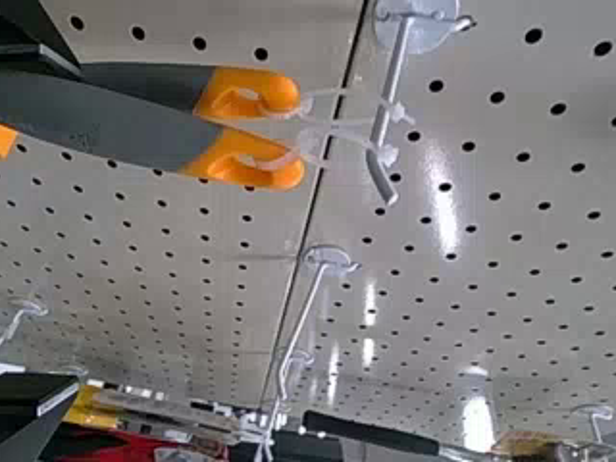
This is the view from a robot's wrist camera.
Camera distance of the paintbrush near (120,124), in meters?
About 0.11 m.
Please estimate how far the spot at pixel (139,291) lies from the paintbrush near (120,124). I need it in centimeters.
About 28 cm.
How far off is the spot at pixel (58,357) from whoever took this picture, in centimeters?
About 52 cm.
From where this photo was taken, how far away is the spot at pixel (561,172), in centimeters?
About 23 cm.
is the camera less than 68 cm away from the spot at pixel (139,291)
Yes.
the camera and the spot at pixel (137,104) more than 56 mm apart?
Yes.
